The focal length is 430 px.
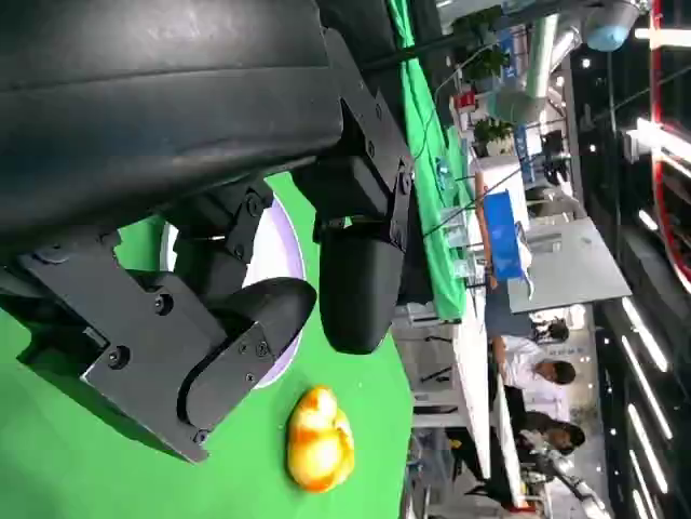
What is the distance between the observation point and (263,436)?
1.231ft

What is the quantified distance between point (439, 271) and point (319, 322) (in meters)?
0.585

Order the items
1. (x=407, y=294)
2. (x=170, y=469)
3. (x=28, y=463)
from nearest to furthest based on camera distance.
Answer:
(x=28, y=463), (x=170, y=469), (x=407, y=294)

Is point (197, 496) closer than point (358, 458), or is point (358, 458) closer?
point (197, 496)

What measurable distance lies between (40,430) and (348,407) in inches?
14.85

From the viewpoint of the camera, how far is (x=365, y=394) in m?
0.602

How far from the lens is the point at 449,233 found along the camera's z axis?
1.070m

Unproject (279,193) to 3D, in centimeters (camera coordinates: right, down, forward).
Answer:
(-8.1, -7.7, 48.1)

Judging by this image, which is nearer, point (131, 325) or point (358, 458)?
point (131, 325)

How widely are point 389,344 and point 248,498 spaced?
1.371ft

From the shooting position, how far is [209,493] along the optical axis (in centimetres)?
30.5

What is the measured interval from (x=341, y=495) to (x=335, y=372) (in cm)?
13.9

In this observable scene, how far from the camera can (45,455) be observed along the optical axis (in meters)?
0.212

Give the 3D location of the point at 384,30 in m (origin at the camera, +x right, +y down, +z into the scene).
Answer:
(0.067, -0.461, 0.843)

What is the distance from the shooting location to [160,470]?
27.1 cm

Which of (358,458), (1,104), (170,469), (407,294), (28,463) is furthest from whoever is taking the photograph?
(407,294)

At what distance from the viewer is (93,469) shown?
232 mm

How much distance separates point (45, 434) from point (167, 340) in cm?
19.0

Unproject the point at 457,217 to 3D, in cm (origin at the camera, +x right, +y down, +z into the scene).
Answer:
(26.6, -10.9, 107.3)

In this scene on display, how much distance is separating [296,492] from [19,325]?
29.3cm

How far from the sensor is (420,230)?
101.9 cm

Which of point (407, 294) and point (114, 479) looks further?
point (407, 294)

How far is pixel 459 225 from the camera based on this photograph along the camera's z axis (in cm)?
106.6
